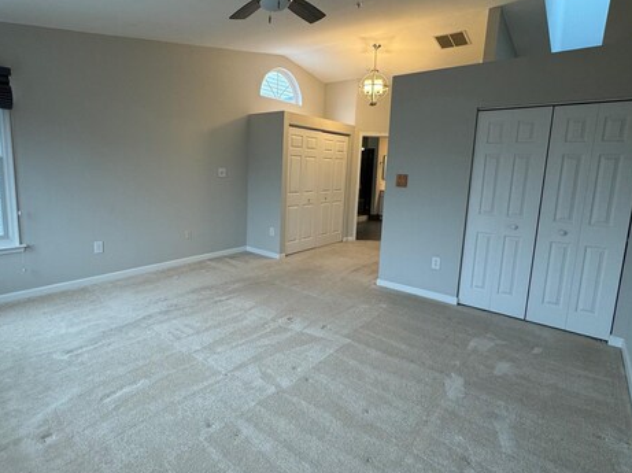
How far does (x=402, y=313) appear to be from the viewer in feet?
12.2

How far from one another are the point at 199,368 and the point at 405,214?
2.86 meters

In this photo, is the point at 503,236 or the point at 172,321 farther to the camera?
the point at 503,236

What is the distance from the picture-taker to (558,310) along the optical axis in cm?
357

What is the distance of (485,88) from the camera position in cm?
363

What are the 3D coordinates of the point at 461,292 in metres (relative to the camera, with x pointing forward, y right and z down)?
(4.03, 1.53, 0.59)

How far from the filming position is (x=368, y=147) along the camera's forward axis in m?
8.92

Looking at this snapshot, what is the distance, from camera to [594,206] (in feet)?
10.9

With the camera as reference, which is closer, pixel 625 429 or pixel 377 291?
pixel 625 429

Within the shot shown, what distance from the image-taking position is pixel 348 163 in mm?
6660

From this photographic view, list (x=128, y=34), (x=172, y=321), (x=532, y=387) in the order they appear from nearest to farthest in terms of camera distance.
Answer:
1. (x=532, y=387)
2. (x=172, y=321)
3. (x=128, y=34)

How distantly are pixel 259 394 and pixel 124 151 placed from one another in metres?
3.33

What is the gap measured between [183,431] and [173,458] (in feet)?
0.60

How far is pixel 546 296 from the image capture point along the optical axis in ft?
11.9

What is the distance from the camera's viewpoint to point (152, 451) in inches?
69.2

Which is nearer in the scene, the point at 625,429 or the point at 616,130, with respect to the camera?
the point at 625,429

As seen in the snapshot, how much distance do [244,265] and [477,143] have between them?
3269 mm

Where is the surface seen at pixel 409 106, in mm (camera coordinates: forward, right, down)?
(4059, 1027, -1499)

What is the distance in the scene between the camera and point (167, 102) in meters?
4.32

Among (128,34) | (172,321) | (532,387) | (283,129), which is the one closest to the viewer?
(532,387)

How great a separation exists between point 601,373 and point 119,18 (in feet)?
16.9

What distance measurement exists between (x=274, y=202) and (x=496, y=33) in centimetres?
346

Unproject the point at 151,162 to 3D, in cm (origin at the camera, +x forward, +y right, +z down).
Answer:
(429, -216, -97)
